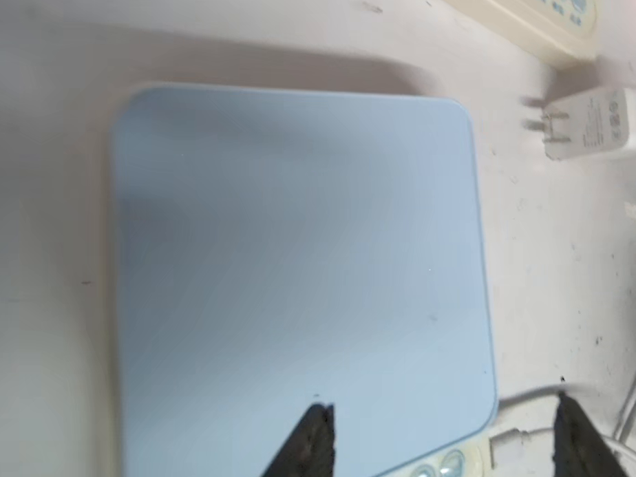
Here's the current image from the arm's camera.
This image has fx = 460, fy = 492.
Input: Estimate how far from the lens point (622, 78) is. (Unit: inches) A rough figure will do. Spell it out.
Output: Ten inches
Input: Please verify whether the lens is less than 4 inches from point (80, 464). (Y/N)
Output: N
Input: Estimate depth: point (6, 345). (Unit: inches) A rough figure will do. Spell it out.
Output: Seven inches
Input: In terms of depth, which comes first from the camera: point (136, 352) or point (524, 165)?
Output: Point (136, 352)
Input: the depth at point (272, 177), in inches? A rough figure will do. Spell it out.
Output: Six inches
Input: Depth reading at point (118, 135), in inches? A rough figure will do. Spell it out.
Output: Six inches
